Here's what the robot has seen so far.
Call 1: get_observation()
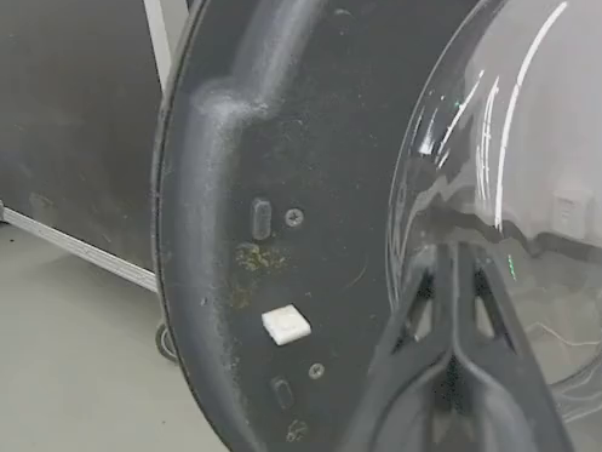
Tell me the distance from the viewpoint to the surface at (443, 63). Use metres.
About 0.250 metres
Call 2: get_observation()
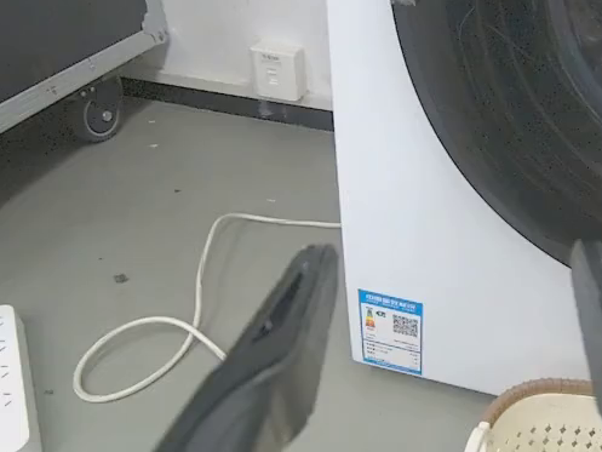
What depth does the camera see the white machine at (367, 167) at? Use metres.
About 0.511 metres
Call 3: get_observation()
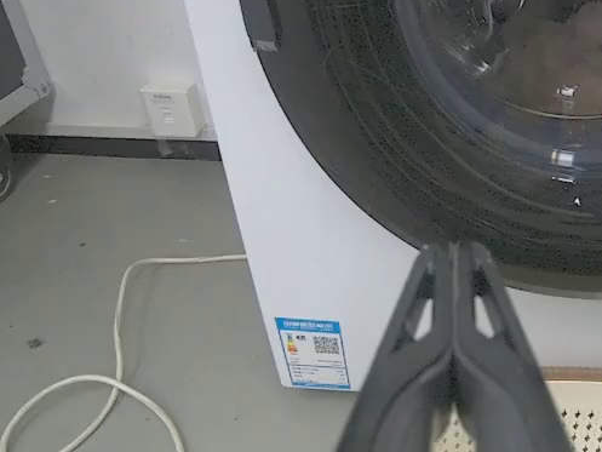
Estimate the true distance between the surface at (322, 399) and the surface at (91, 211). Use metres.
About 0.634 metres
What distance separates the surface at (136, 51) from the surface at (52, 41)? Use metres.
About 0.161 metres
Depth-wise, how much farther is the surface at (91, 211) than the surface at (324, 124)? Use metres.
About 0.719 metres
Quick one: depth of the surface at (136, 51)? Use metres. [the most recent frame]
About 1.180 metres
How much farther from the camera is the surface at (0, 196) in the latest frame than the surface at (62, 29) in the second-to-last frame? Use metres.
0.205 metres
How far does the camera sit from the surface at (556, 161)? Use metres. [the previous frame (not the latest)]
About 0.395 metres
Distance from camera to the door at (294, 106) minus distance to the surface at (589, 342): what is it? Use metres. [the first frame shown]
About -0.041 metres
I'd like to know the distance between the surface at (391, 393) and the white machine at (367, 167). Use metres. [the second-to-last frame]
About 0.289 metres
